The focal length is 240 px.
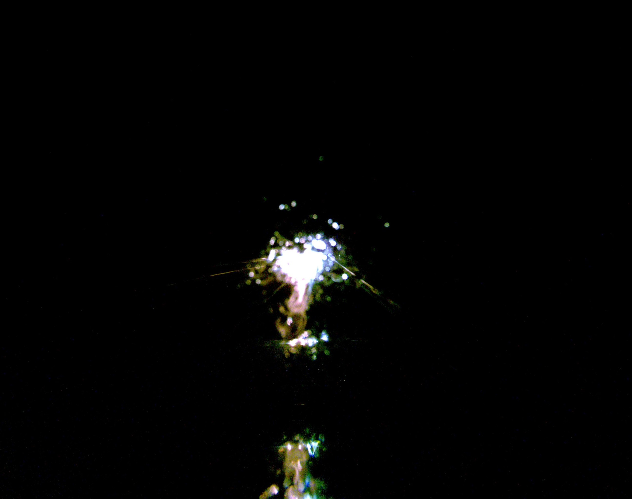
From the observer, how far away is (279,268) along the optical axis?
35.3 metres

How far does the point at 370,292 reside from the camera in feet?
27.8

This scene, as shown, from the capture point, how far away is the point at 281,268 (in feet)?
116

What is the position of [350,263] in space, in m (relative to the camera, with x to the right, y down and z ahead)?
(2.87, 1.42, 22.30)

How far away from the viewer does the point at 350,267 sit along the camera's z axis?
19.1 metres

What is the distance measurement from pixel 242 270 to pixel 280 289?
12550 mm

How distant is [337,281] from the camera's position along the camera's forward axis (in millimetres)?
57554

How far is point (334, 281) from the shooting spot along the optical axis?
189 feet

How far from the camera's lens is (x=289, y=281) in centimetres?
1229

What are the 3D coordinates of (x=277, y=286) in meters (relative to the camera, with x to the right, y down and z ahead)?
(-1.80, 1.59, 9.87)

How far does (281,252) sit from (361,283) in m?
31.9

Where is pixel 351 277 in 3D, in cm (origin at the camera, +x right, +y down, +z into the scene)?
(173, 165, 1329)

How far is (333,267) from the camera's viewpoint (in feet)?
190

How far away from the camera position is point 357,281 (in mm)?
11610
